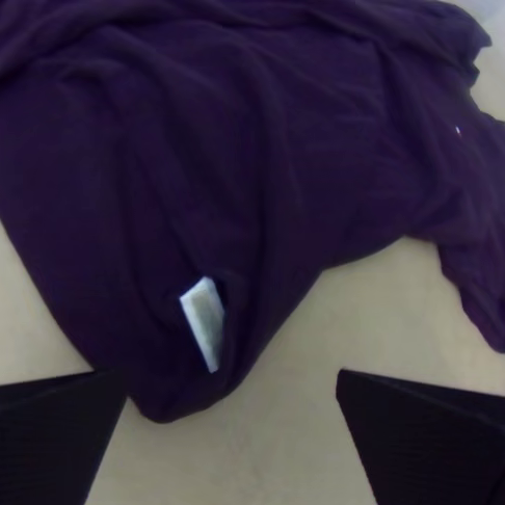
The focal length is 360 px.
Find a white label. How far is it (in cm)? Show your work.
Pixel: (204, 321)
Edge pixels: (194, 285), (221, 356)
Span in the image = √((221 - 194)² + (356 - 285)²) = 76 px
Real span ≈ 3.7 cm
Distance = focal length × real span / span in the image = 360 × 3.7 / 76 = 17.5 cm
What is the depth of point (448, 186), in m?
0.245
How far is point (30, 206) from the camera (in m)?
0.158
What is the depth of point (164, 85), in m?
0.177
